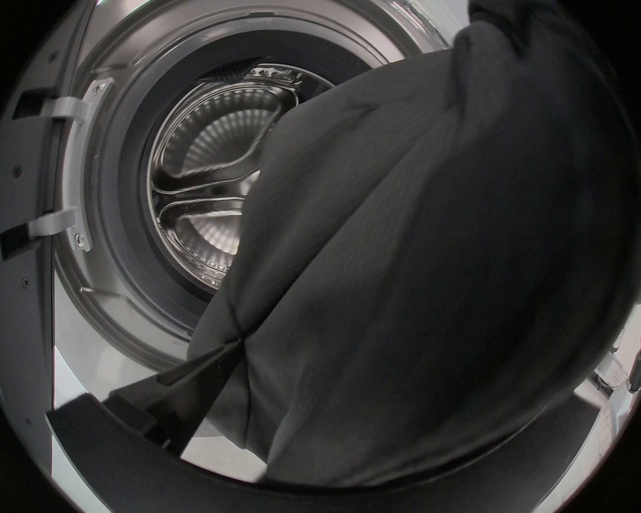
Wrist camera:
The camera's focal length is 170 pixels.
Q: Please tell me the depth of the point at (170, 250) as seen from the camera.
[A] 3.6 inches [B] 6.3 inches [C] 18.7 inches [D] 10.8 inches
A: [B] 6.3 inches
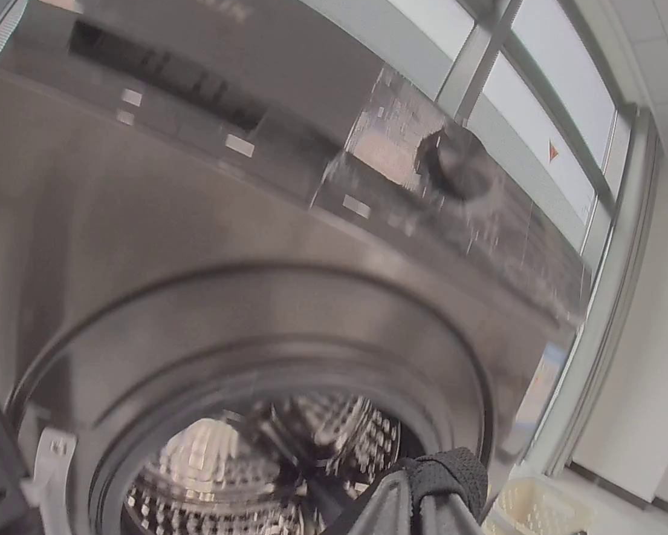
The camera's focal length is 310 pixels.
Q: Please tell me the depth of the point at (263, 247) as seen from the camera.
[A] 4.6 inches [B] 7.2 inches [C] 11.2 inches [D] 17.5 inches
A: [B] 7.2 inches
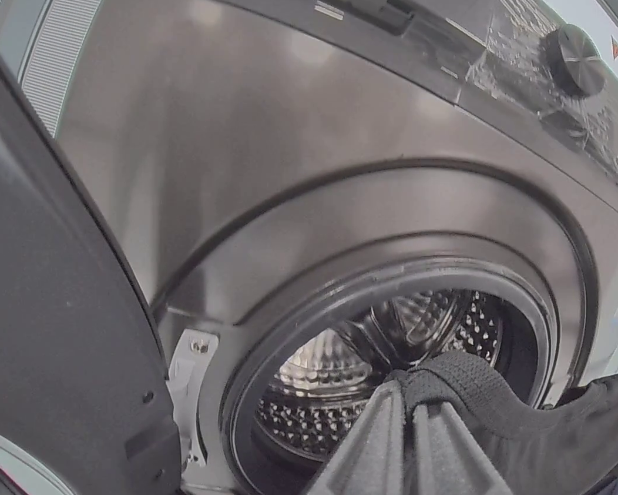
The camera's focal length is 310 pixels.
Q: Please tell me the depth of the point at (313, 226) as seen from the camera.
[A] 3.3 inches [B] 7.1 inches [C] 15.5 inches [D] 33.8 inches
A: [B] 7.1 inches
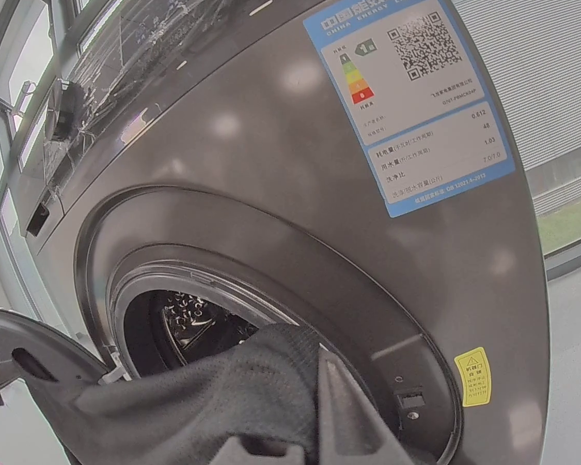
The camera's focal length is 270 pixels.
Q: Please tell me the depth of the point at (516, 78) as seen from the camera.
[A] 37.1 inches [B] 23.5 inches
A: [B] 23.5 inches
